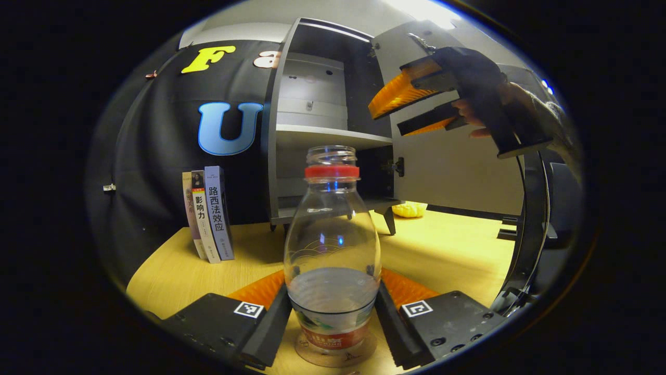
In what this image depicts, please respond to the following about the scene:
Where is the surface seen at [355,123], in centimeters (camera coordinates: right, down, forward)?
(10.4, -32.0, 64.7)

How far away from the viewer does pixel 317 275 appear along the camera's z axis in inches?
3.32

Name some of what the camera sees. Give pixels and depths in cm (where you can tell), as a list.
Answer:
- clear plastic bottle (332,245)
- black curved stand (530,234)
- round coaster (361,353)
- grey cabinet (312,135): 36.2 cm

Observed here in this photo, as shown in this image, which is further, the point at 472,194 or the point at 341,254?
the point at 472,194

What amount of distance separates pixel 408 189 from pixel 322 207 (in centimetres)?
41.0

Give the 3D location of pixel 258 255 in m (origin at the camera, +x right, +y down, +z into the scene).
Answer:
(-0.199, 0.203, 0.394)

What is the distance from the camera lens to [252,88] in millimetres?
613

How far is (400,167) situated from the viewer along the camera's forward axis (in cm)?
44.1

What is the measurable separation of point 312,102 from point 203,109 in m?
0.516

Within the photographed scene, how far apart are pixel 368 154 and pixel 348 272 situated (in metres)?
0.543

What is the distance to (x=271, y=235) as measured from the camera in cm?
55.1

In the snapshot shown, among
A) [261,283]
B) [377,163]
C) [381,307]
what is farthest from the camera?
[377,163]

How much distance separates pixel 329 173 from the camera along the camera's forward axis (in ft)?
0.309

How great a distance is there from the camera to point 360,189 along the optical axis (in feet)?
2.094

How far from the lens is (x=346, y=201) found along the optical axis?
0.095 metres

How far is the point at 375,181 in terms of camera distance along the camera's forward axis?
1.827 ft

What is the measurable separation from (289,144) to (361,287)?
423 mm

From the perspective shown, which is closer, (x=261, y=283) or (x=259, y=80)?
(x=261, y=283)
